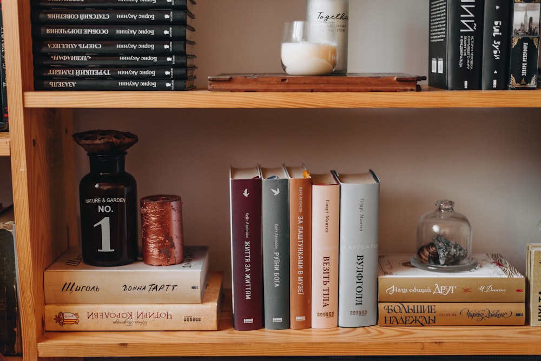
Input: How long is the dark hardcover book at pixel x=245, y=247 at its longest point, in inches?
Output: Roughly 8.3in.
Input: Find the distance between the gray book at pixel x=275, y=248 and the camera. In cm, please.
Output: Somewhere near 112.5cm.
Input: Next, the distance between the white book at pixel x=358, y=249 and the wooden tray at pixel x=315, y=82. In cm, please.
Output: About 22.8cm, straight-line.
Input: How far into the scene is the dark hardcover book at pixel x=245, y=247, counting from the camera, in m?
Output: About 1.126m from the camera.
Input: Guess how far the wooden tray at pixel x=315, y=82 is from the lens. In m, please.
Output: Its depth is about 1.070m.
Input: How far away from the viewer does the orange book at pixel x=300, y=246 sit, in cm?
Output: Looks like 112.7cm.
